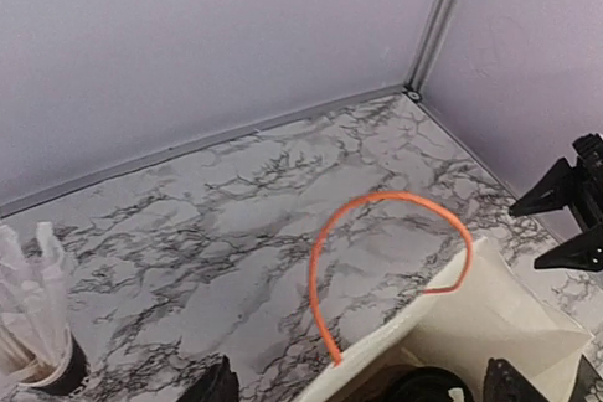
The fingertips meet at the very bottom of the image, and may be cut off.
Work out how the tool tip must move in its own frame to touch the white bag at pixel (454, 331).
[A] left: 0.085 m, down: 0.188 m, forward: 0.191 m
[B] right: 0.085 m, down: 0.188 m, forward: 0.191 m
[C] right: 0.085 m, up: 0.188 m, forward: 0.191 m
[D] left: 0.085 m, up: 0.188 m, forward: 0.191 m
[B]

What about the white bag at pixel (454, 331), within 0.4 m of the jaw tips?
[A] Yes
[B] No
[A]

